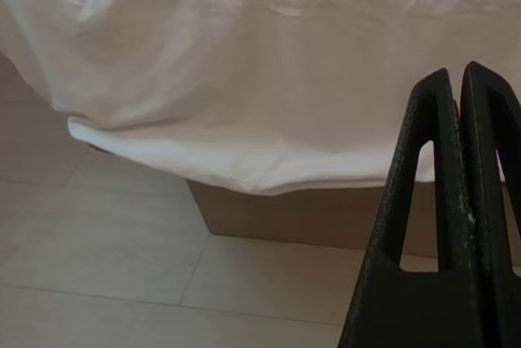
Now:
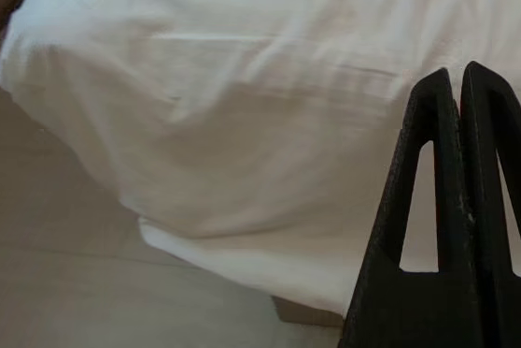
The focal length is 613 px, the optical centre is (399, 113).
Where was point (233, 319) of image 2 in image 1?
[170, 233]
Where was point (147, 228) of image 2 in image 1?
[73, 125]
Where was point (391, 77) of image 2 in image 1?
out of view
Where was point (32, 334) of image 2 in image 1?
out of view
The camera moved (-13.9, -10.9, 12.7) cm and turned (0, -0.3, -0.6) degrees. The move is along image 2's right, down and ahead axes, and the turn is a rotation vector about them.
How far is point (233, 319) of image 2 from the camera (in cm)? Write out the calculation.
Match in image 1: (170, 233)
Lens distortion: small
Corrected for the turn = (170, 233) rotated by (0, 0.3, 0.6) degrees = (172, 230)
Parallax in y = 230 - 319 = -89 px
Pixels from centre = 230 - 113 = 117 px
Depth = (focal length * move down - pixels from centre * move ahead) / parallax = (613 * (-10.9) - 117 * 12.7) / (-89) = (-6681.7 - 1485.9) / (-89) = -8167.6 / (-89) = 91.8 cm
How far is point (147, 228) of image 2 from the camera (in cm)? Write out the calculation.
Match in image 1: (73, 125)
Lens distortion: small
Corrected for the turn = (73, 125) rotated by (0, 0.3, 0.6) degrees = (77, 122)
Parallax in y = 122 - 228 = -106 px
Pixels from centre = 122 - 113 = 9 px
Depth = (focal length * move down - pixels from centre * move ahead) / parallax = (613 * (-10.9) - 9 * 12.7) / (-106) = (-6681.7 - 114.3) / (-106) = -6796 / (-106) = 64.1 cm
